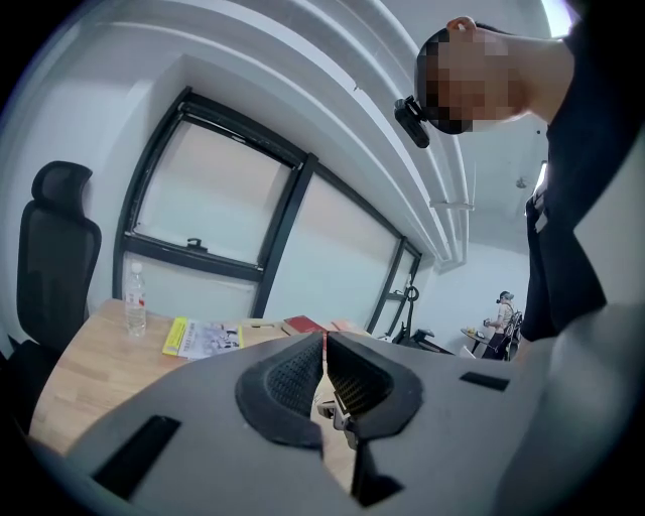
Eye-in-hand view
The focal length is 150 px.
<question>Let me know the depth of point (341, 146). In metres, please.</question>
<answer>0.79</answer>
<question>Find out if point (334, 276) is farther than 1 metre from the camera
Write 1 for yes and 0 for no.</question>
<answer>1</answer>
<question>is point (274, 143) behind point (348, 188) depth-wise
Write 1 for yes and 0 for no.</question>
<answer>0</answer>
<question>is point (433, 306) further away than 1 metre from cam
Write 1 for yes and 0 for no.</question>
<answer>1</answer>
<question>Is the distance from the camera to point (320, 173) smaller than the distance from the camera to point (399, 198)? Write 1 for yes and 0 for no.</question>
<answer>1</answer>
